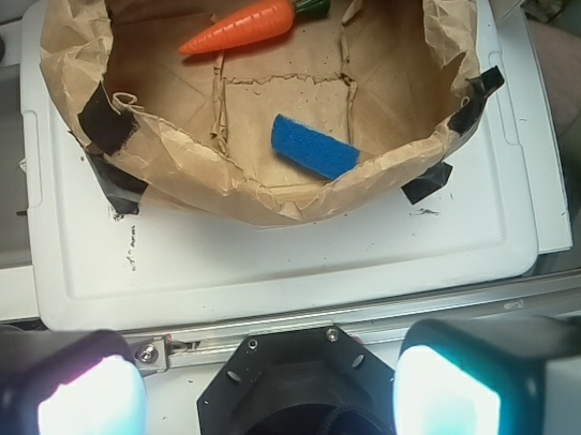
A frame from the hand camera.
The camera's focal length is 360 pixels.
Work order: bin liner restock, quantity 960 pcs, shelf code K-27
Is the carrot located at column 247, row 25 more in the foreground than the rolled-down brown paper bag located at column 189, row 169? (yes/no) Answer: no
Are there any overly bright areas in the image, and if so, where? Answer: Yes, the two lower corners have glaring, washed-out bright spots.
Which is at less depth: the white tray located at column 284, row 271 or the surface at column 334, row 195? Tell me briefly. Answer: That's the surface at column 334, row 195.
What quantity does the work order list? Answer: 960 pcs
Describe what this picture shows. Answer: An open brown paper bag with a carrot and a blue block-shaped item inside is held with black tape on a white plastic surface, with dark gripper parts along the bottom edge.
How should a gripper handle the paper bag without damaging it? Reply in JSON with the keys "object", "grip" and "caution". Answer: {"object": "paper bag", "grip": "pinch the rim lightly", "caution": "avoid pulling hard, as the paper can tear and it is taped down"}
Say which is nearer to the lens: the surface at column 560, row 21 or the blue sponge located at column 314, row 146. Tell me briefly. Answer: Looks like the blue sponge located at column 314, row 146.
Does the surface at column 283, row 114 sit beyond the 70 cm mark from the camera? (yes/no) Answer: no
